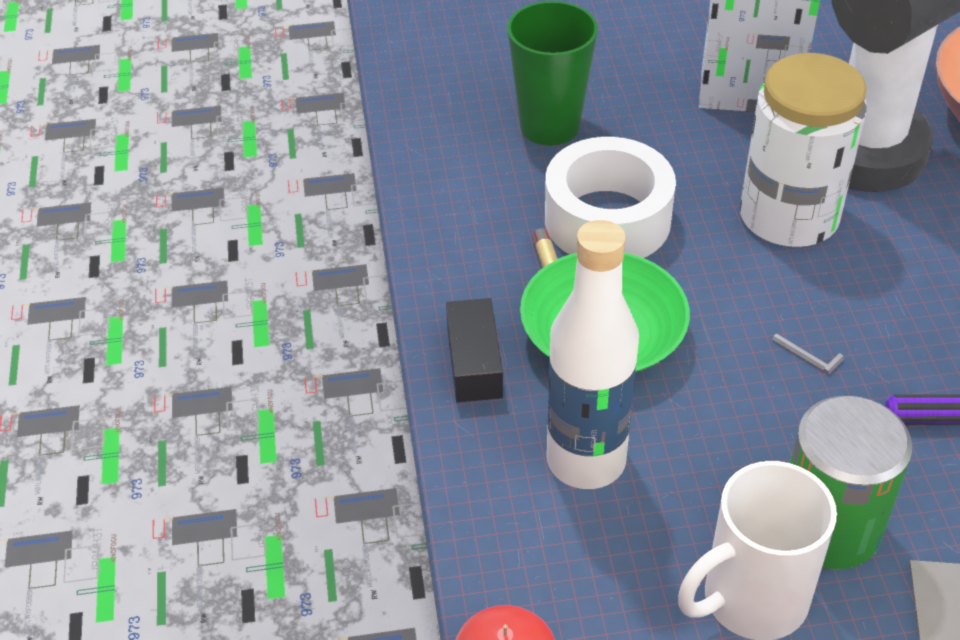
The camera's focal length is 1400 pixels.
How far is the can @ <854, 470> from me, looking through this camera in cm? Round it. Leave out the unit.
91

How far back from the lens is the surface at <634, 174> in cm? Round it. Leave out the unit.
123

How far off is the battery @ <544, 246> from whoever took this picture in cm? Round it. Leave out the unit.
119

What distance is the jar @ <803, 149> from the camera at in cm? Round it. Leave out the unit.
111

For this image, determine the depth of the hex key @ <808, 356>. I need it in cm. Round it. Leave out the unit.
111

